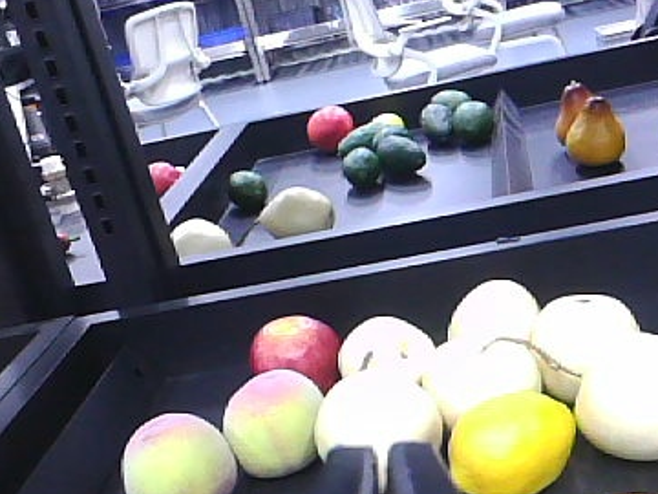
1. Find the depth of the spot at (103, 394). A rough figure will do.
0.80m or so.
2. Figure out whether the spot at (137, 458) or the spot at (461, 257) is nearer the camera.
the spot at (137, 458)
3. Guess how far the spot at (636, 279) is from the lens. A rough figure will do.
0.79m.
4. distance camera the spot at (326, 324)
A rough figure will do.
I'd estimate 0.83m.
5. Tell me: the spot at (646, 392) or the spot at (574, 251), which is nearer the camera?
The spot at (646, 392) is the nearer one.
